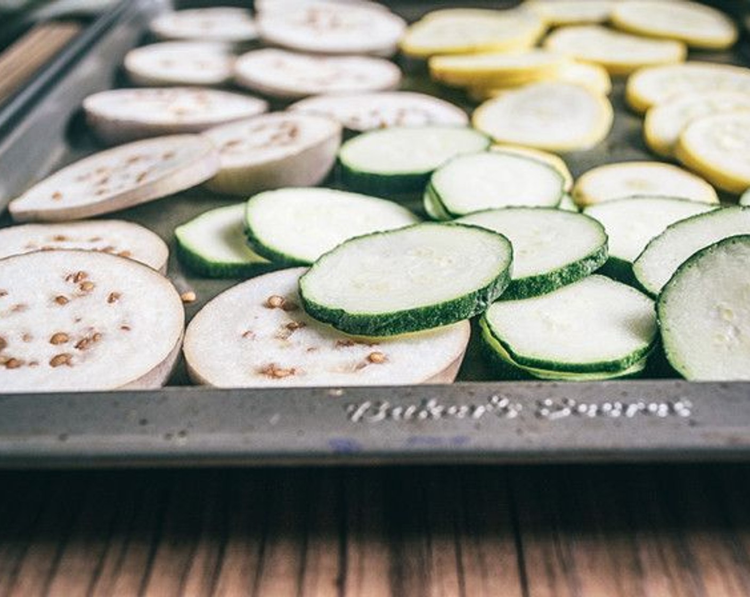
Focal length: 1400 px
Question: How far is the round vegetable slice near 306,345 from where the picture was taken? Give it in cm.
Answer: Roughly 37.2 cm.

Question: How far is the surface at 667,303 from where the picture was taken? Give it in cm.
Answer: Roughly 36.2 cm.

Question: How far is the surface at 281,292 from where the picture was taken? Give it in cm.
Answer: Roughly 39.6 cm.

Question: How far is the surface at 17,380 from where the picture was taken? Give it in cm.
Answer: Roughly 35.7 cm.

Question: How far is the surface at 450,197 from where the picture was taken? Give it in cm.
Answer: Roughly 44.6 cm.

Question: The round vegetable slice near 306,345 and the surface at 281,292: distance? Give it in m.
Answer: Roughly 0.029 m.

